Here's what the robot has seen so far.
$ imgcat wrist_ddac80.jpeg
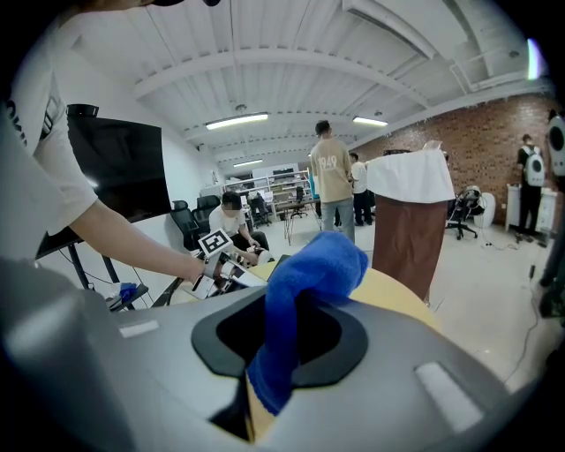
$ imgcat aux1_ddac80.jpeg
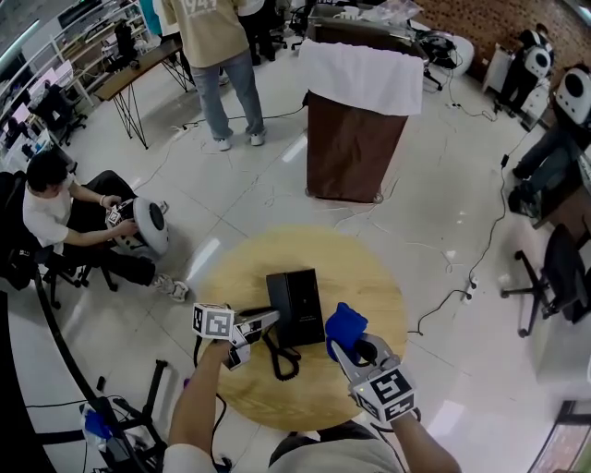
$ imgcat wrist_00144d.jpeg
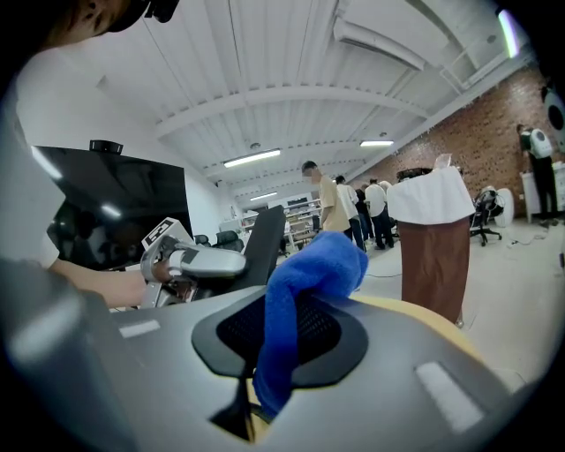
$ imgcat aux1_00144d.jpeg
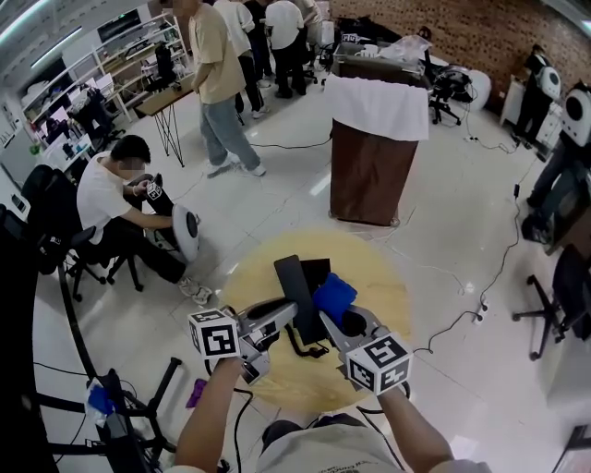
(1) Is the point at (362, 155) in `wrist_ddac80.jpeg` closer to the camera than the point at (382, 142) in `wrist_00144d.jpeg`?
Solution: No
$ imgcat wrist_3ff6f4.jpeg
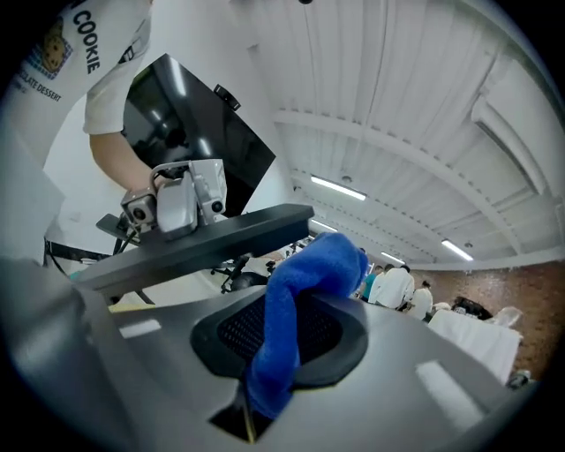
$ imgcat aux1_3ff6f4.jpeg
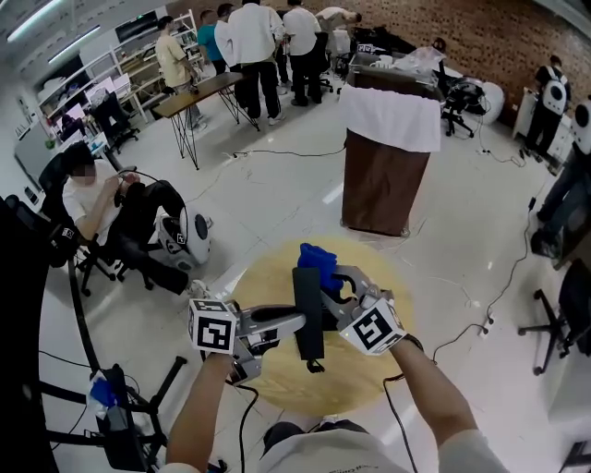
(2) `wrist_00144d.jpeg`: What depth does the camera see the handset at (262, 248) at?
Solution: Approximately 0.5 feet
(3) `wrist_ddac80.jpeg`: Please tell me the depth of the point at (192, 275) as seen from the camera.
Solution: Approximately 0.8 feet
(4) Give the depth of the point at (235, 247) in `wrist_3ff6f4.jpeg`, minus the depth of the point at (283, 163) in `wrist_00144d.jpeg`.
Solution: -12.8 feet
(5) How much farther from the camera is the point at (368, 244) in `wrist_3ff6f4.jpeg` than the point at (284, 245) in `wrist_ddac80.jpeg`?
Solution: 6.9 feet
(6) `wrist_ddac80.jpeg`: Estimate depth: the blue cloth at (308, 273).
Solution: Approximately 0.3 feet
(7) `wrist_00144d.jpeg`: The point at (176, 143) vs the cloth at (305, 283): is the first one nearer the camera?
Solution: No
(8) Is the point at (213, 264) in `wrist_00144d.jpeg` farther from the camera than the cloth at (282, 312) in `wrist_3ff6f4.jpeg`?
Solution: Yes
